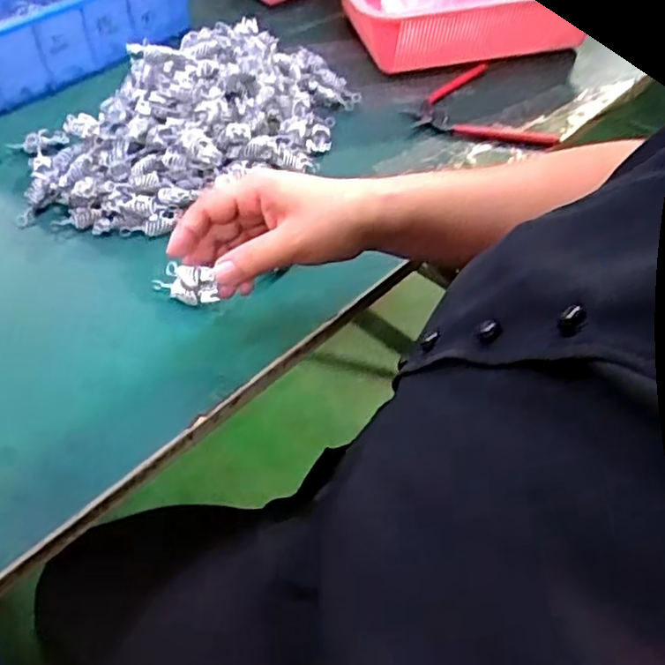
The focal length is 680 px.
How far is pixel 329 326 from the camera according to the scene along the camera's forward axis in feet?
1.687

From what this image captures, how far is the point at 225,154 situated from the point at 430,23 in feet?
0.858

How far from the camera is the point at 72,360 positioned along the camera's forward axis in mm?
482

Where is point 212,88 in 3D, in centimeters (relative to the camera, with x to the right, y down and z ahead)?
(-11.0, -22.5, 62.5)

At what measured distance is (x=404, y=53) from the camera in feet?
2.406

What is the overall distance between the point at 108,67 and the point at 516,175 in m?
0.508

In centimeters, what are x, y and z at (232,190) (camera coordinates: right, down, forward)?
(-6.2, -8.8, 42.0)

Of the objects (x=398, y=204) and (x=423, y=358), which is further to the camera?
(x=398, y=204)

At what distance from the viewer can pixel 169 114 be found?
0.612 metres

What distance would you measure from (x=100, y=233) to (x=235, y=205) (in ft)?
0.656

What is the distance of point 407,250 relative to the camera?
45.4 centimetres

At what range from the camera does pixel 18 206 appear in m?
0.595

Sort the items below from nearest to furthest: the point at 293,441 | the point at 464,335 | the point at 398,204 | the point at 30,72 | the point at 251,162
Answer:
the point at 464,335 < the point at 398,204 < the point at 251,162 < the point at 30,72 < the point at 293,441

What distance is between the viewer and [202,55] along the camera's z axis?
664 mm

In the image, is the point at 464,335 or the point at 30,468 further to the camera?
the point at 30,468

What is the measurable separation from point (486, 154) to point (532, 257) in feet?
1.319

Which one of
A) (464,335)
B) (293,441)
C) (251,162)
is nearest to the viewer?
(464,335)

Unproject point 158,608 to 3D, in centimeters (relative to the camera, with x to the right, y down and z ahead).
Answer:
(-12.2, 19.3, 47.5)

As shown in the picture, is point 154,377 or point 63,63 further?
point 63,63

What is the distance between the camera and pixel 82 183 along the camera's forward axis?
0.563 m

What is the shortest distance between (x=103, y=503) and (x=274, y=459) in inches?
29.56

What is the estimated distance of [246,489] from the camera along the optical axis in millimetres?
1177

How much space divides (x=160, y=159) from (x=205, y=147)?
4.9 centimetres
